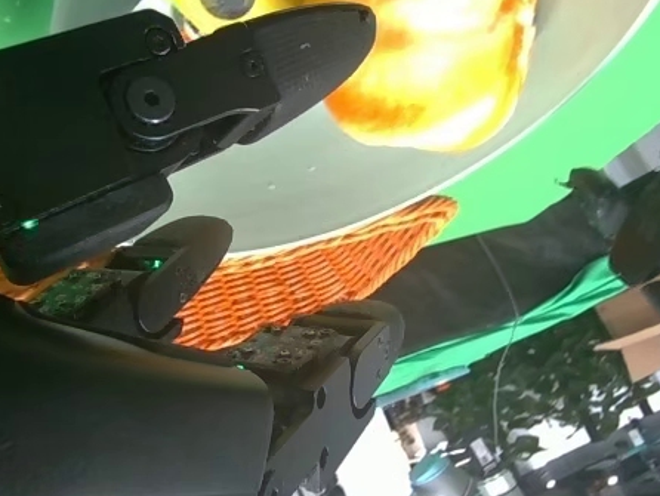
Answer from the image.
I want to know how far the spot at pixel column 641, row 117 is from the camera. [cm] about 64.2 centimeters
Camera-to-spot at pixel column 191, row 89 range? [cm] about 8.2 centimeters
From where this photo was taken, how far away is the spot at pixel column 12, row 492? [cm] about 4.8 centimeters
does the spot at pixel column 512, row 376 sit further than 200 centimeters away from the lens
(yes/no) yes
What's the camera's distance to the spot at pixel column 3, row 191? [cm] about 6.6 centimeters
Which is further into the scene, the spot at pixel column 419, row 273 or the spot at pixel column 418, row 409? the spot at pixel column 418, row 409
